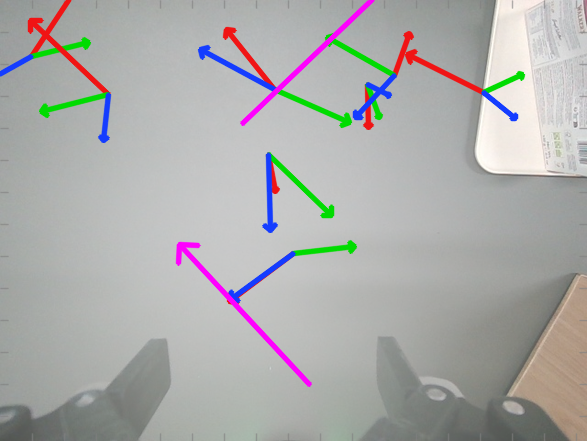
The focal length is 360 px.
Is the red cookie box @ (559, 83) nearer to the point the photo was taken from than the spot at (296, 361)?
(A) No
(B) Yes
B
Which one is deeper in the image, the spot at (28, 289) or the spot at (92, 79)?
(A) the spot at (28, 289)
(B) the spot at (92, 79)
A
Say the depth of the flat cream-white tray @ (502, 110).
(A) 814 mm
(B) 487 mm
B
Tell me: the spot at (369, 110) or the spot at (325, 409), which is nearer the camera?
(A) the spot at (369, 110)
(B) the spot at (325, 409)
A
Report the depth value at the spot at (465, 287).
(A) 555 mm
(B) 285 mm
A
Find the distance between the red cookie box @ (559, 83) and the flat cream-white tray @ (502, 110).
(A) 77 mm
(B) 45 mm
A
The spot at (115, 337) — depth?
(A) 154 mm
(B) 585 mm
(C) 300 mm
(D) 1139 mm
B
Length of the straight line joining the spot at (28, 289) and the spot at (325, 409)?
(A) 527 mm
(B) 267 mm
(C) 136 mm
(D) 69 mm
A
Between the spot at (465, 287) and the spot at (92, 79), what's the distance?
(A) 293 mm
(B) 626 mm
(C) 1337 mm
B
